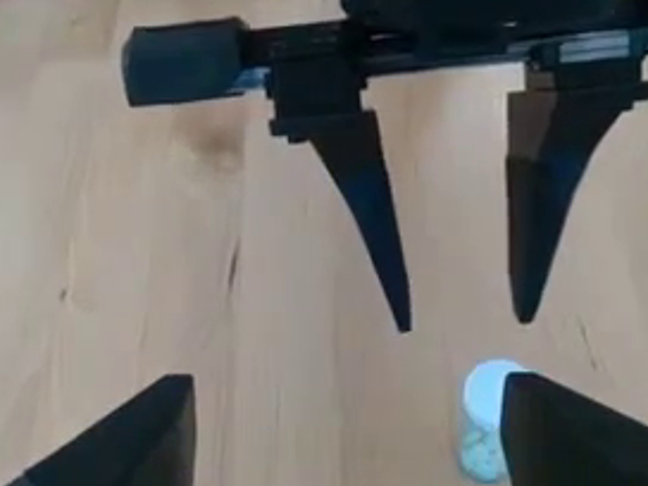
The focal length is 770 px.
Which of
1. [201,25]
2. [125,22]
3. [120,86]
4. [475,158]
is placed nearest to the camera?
[201,25]

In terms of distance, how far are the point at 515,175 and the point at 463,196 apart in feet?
0.572

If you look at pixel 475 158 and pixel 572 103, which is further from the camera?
pixel 475 158

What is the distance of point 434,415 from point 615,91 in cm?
17.4

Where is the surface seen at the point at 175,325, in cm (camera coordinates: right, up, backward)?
(-7.4, -4.1, -37.7)

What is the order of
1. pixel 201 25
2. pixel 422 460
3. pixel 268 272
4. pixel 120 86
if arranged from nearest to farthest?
1. pixel 201 25
2. pixel 422 460
3. pixel 268 272
4. pixel 120 86

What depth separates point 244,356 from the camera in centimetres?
36.3

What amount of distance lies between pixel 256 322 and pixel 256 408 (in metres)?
0.046

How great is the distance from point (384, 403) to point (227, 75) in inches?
7.29

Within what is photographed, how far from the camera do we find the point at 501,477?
1.035 ft

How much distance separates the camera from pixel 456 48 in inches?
8.47

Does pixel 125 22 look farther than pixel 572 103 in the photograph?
Yes

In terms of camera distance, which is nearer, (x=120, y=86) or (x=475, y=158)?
(x=475, y=158)

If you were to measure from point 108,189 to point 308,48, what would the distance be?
25.4 centimetres

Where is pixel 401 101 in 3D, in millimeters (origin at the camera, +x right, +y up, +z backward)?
(45, 83, -459)

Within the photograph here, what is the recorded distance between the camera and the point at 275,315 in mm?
375

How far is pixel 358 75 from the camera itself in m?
0.218

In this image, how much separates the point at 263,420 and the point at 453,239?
0.134 meters

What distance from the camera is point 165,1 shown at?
54.0cm

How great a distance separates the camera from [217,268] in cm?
39.6

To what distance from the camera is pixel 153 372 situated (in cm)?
36.1

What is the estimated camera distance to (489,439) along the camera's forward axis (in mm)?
285

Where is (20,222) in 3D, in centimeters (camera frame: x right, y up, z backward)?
(-17.1, 1.1, -42.5)
